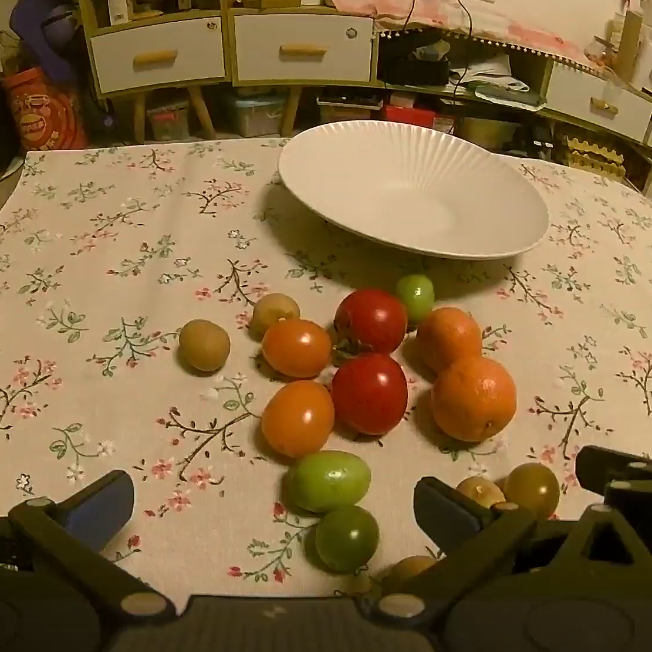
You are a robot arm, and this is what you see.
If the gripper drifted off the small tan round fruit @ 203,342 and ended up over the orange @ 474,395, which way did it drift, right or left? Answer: Right
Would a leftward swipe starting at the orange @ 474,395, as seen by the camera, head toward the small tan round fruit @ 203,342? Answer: Yes
